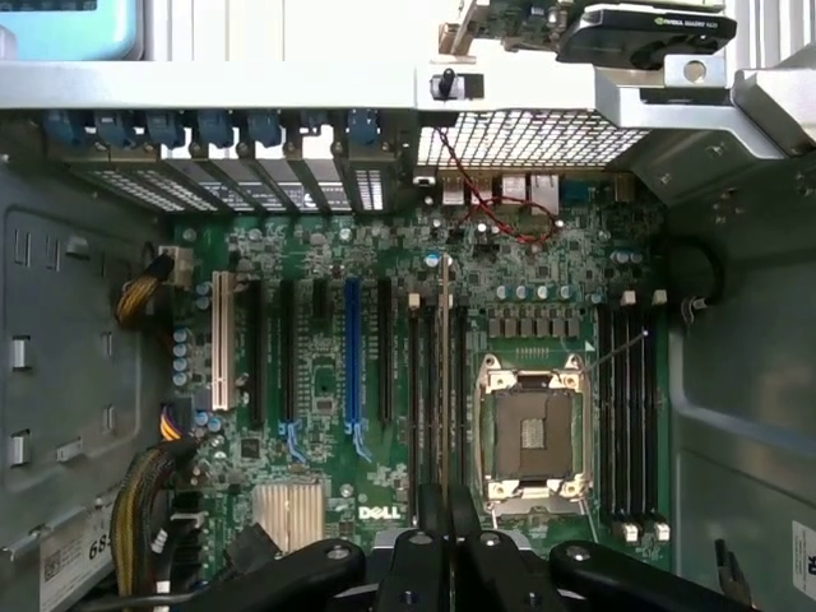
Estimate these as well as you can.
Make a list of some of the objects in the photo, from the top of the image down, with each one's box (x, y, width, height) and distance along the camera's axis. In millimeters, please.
1. light blue plastic container: [0, 0, 144, 61]; 305 mm
2. black graphics card: [557, 4, 180, 66]; 284 mm
3. red wire: [436, 129, 122, 116]; 311 mm
4. green computer motherboard: [173, 178, 498, 400]; 326 mm
5. black cable bundle: [653, 235, 74, 71]; 333 mm
6. black cable bundle: [115, 254, 60, 74]; 254 mm
7. black cable bundle: [112, 439, 84, 156]; 238 mm
8. silver heatsink: [252, 483, 73, 70]; 316 mm
9. black cable bundle: [153, 519, 43, 64]; 303 mm

